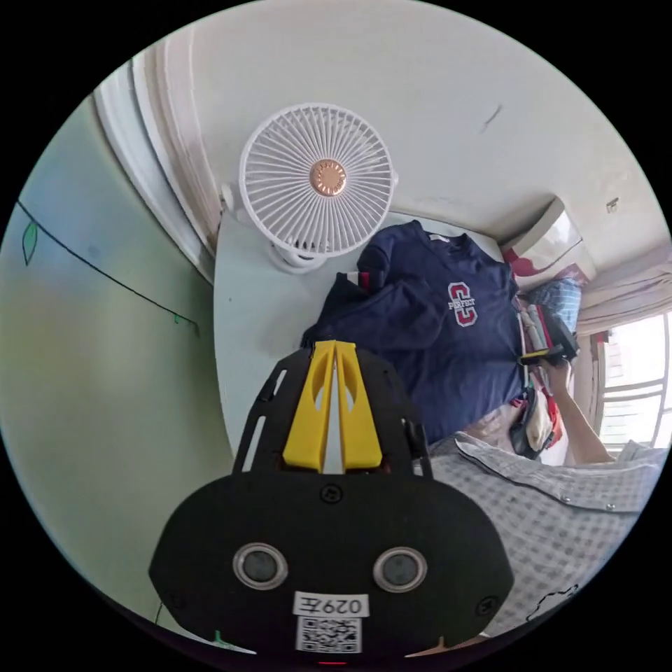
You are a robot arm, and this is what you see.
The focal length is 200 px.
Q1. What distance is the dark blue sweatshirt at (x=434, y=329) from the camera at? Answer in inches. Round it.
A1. Somewhere near 18 in.

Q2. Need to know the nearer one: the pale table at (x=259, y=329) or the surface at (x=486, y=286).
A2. The pale table at (x=259, y=329), I think.

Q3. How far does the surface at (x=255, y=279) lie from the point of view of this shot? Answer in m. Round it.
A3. About 0.38 m from the camera.

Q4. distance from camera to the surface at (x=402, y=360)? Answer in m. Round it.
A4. Its depth is about 0.43 m.

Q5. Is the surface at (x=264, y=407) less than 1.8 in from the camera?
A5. No

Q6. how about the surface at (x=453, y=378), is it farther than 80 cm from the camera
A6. No

